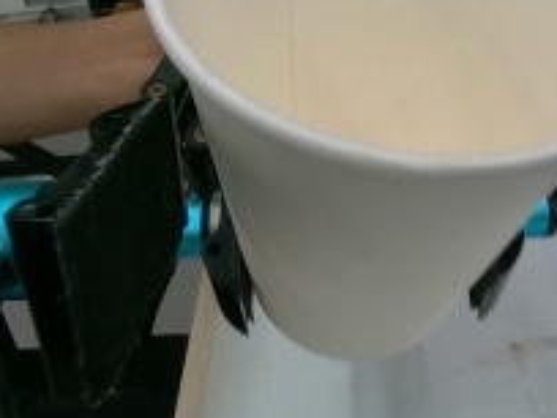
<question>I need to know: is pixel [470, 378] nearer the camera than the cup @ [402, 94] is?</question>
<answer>no</answer>
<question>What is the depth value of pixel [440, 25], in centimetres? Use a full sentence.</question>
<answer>From the lens, pixel [440, 25] is about 11.8 centimetres away.</answer>
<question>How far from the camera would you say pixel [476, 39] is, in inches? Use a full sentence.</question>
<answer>From the lens, pixel [476, 39] is about 4.5 inches away.</answer>
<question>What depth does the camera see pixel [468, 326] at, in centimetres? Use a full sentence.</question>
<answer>In camera coordinates, pixel [468, 326] has a depth of 27.5 centimetres.</answer>
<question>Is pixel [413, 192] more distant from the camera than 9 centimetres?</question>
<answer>no</answer>
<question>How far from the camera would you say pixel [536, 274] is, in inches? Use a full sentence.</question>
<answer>The camera sees pixel [536, 274] at a depth of 11.4 inches.</answer>
